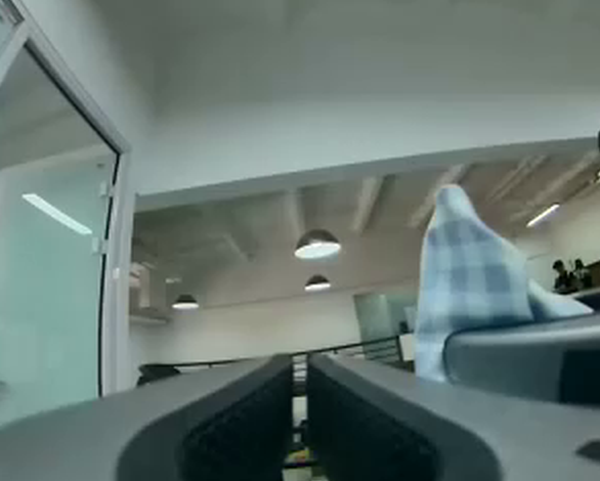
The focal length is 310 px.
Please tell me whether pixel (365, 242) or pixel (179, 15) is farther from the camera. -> pixel (365, 242)
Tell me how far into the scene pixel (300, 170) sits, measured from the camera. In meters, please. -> 1.72 m
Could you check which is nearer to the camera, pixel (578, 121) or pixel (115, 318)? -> pixel (115, 318)
